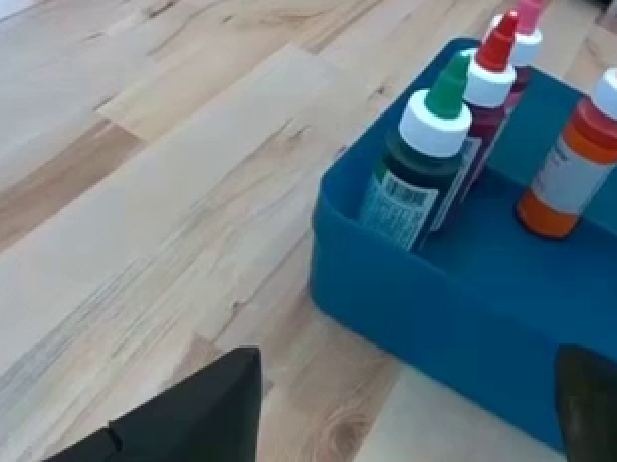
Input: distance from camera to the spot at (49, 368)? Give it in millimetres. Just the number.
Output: 259
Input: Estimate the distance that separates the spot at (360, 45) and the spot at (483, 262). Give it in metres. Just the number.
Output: 0.207
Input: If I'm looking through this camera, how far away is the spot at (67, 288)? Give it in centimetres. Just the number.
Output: 28.6
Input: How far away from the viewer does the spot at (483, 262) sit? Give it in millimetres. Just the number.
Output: 352
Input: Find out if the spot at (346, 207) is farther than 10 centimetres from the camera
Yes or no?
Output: yes
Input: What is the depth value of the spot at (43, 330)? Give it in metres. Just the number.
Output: 0.271
